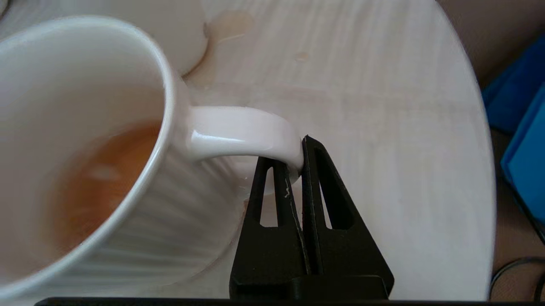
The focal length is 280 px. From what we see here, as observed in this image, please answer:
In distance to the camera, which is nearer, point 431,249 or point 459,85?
point 431,249

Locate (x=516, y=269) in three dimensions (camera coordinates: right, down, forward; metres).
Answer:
(0.325, 0.153, 0.362)

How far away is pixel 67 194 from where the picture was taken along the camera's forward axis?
0.124 m

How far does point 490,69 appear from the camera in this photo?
0.477 metres

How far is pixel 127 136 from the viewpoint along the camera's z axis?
5.35 inches

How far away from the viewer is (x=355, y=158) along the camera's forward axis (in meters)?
0.155

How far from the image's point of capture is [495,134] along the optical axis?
0.451 meters

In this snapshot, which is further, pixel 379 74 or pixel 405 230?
pixel 379 74

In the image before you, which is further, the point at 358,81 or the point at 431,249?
the point at 358,81

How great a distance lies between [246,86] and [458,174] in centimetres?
13.7

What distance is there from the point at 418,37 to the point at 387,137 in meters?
0.080

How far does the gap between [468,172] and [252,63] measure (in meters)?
0.148

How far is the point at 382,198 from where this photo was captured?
0.144 m

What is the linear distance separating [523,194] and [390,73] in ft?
0.957

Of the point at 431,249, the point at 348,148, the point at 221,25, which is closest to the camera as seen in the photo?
the point at 431,249

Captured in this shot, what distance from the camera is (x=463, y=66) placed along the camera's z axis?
0.549 ft

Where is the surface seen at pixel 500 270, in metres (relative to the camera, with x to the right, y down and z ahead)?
(0.307, 0.158, 0.367)

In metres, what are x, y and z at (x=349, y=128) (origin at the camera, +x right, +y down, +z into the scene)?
(0.045, -0.016, 0.163)

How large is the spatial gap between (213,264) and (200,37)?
152 mm

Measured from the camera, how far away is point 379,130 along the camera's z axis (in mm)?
159

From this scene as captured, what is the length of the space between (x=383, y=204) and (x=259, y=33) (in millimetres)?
149

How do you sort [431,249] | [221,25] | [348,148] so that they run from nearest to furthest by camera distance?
[431,249], [348,148], [221,25]

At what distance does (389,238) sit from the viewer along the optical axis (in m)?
0.135
